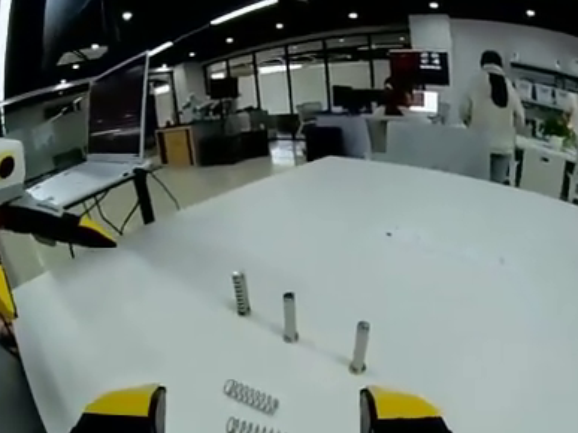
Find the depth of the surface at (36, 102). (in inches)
172.9 inches
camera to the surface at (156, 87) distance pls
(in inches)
211.0 inches
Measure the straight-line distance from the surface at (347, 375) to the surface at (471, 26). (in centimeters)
623.3 centimeters
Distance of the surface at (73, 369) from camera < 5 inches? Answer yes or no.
no
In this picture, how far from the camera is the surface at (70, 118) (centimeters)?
499.6 centimeters
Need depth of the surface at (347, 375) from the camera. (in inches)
10.8 inches
